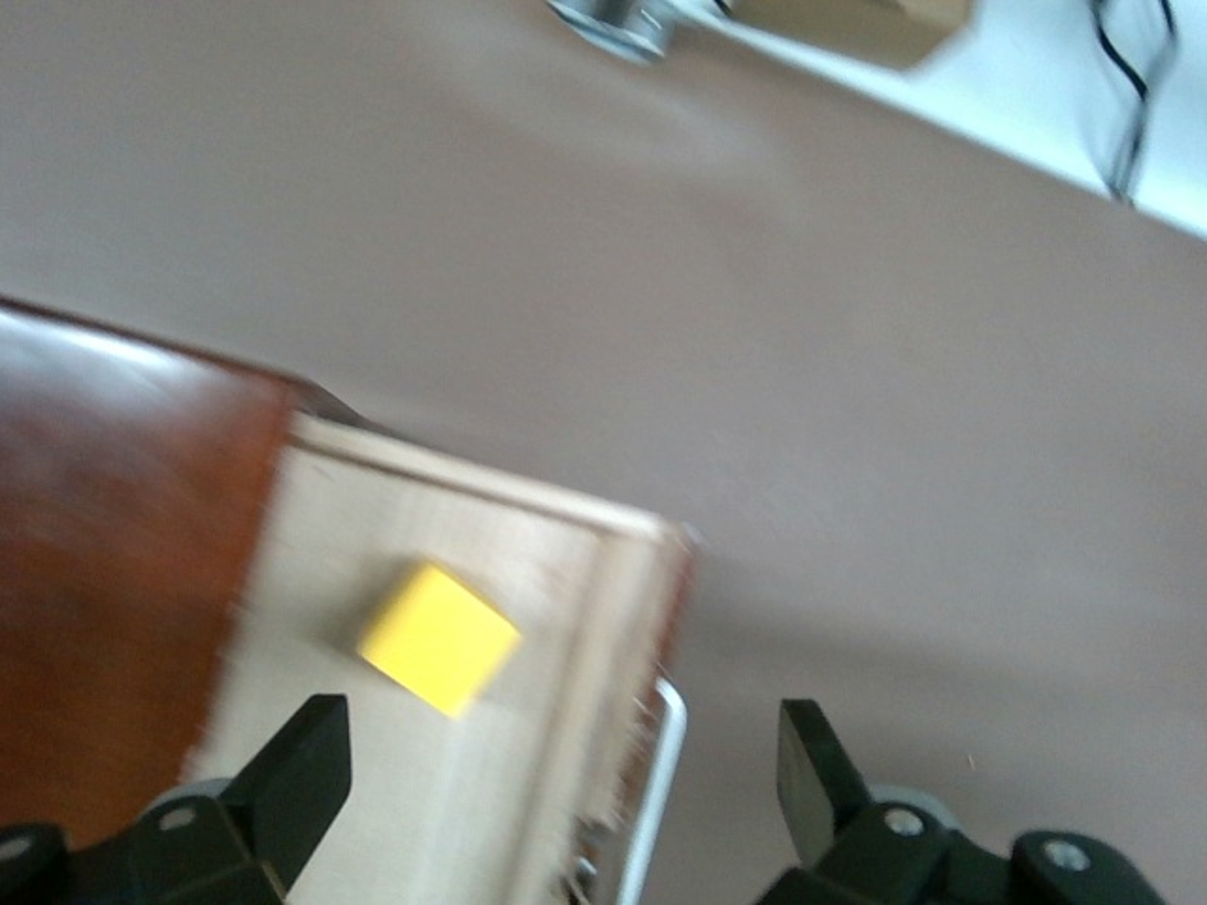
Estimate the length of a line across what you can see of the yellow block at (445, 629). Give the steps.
True size ≈ 5.4 cm
Edges: (406, 686), (472, 592)
Size in pixels = sqrt((472 - 406)^2 + (686 - 592)^2) = 115 px
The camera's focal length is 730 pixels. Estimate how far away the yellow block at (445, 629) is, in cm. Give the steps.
Depth = focal length * true size / size in pixels = 730 * 5.4 / 115 = 34.3 cm
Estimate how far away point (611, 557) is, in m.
0.392
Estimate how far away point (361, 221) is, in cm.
47.9
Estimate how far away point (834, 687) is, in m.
0.549
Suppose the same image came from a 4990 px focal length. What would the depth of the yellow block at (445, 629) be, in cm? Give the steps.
Depth = focal length * true size / size in pixels = 4990 * 5.4 / 115 = 234.3 cm
